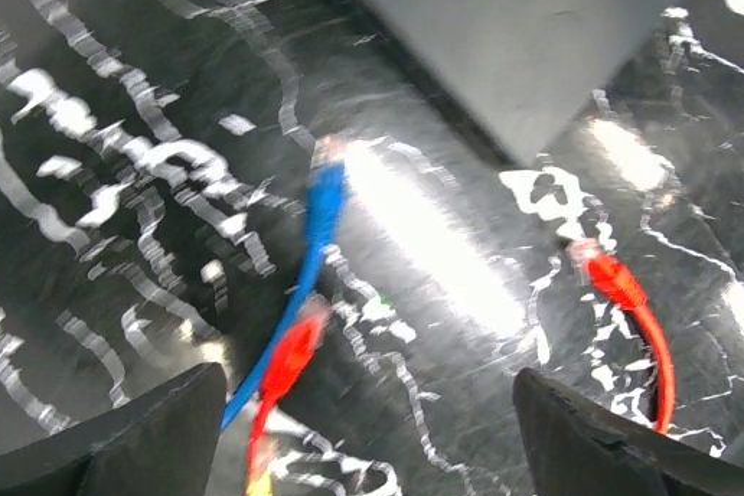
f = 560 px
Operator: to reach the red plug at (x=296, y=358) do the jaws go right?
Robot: No
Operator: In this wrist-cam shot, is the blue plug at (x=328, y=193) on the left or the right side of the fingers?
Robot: Left
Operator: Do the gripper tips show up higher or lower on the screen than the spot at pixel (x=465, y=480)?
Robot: Higher
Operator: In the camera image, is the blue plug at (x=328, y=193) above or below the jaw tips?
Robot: Above
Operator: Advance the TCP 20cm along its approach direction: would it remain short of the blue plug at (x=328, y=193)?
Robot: No
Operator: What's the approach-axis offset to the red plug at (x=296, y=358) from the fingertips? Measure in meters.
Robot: About 0.06m
